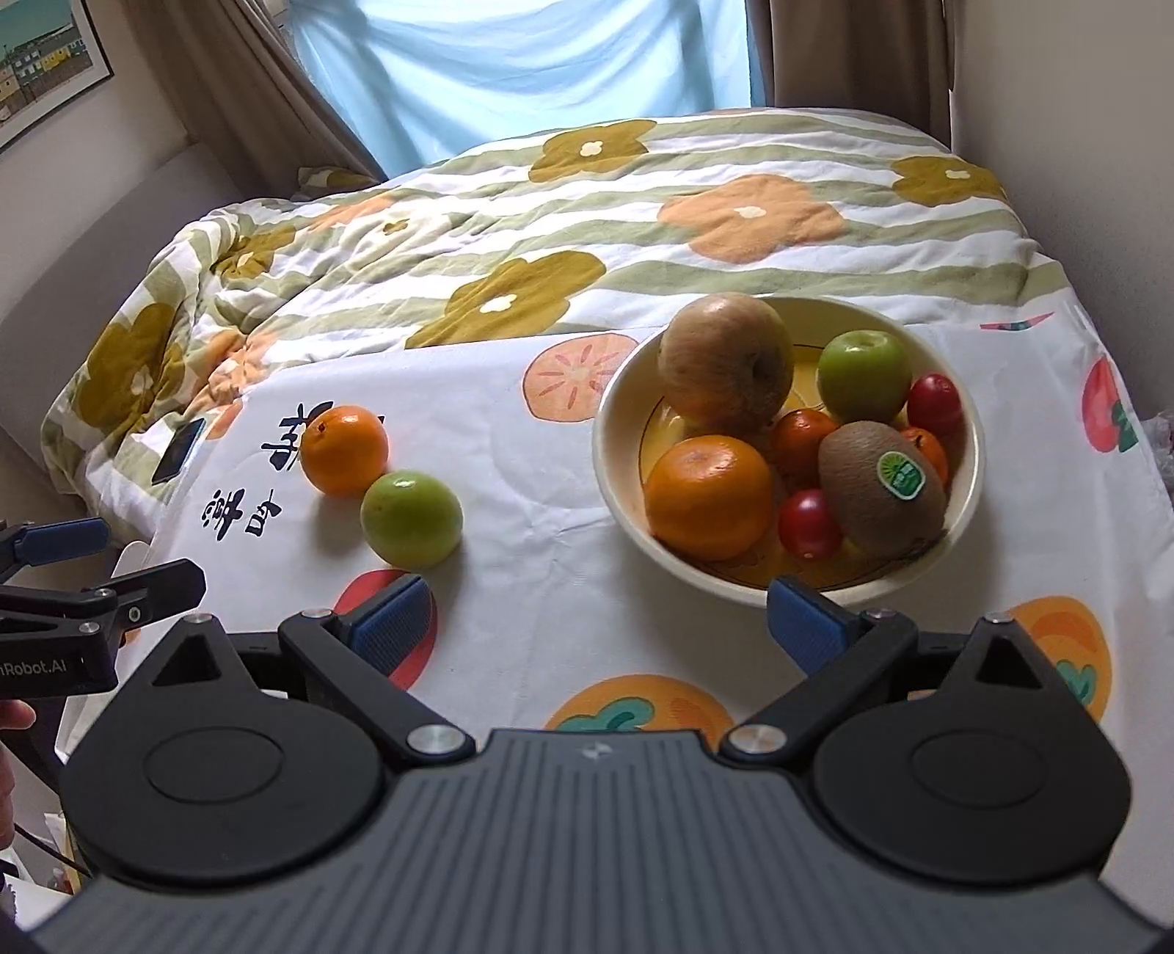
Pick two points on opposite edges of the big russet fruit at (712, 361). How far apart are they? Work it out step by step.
Physical size ~ 6.9 cm
Edge pixels: (658, 355), (793, 372)
Size in the image = sqrt((793 - 658)**2 + (372 - 355)**2) = 136 px
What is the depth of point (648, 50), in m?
1.21
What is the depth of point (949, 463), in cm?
23.2
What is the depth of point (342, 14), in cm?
110.3
